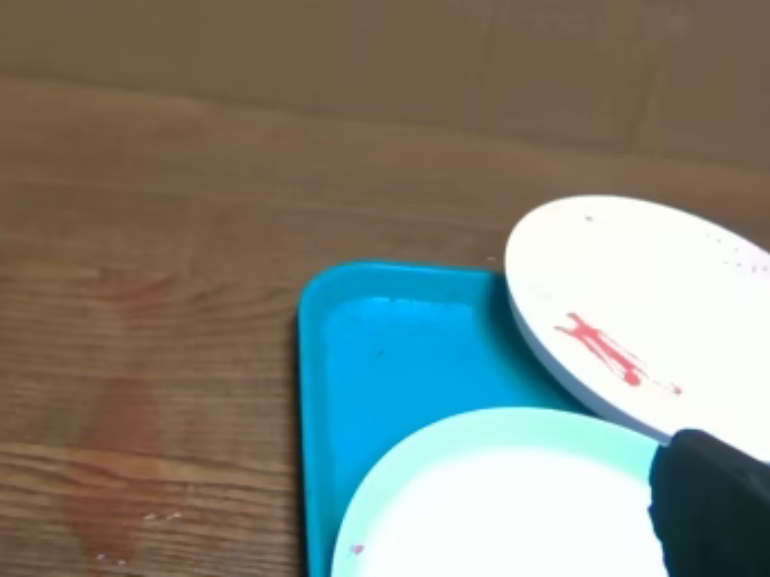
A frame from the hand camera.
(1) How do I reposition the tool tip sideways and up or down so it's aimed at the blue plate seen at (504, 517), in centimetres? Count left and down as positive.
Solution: [-7.9, 16.3]
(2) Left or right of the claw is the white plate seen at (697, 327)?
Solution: right
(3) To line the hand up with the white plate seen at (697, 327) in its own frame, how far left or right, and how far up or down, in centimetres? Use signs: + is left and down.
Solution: [-21.9, 16.7]
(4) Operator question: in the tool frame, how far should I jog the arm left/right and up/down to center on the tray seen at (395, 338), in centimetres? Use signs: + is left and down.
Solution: [-4.6, 15.1]
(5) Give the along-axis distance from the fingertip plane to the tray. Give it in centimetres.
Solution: 23.1
